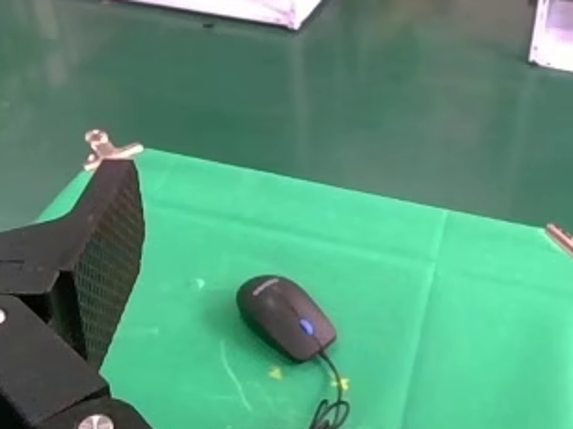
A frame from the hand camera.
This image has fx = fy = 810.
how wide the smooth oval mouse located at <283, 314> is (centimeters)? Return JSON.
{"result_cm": 5.3}

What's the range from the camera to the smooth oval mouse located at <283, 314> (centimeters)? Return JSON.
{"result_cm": 70.2}

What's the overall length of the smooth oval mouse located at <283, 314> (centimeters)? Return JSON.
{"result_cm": 8.8}

